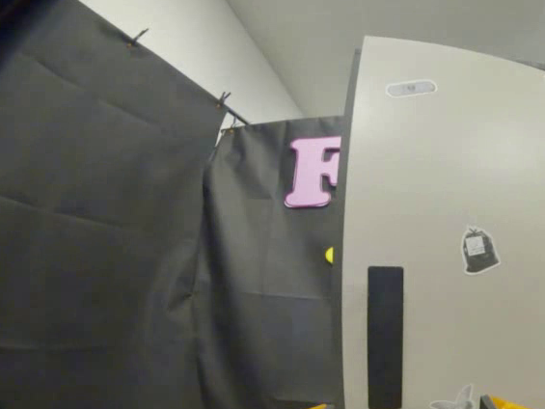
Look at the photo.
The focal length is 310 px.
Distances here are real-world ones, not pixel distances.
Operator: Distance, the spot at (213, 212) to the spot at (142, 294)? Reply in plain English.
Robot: The straight-line distance between the spot at (213, 212) and the spot at (142, 294) is 0.46 metres.
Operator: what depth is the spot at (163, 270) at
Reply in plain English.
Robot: Measured from the camera, the spot at (163, 270) is 1.05 metres away.
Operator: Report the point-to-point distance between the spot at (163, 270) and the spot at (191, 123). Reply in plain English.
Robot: The vector from the spot at (163, 270) to the spot at (191, 123) has a length of 0.67 metres.
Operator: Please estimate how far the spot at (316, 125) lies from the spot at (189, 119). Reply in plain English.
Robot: As the crow flies, the spot at (316, 125) to the spot at (189, 119) is 0.56 metres.
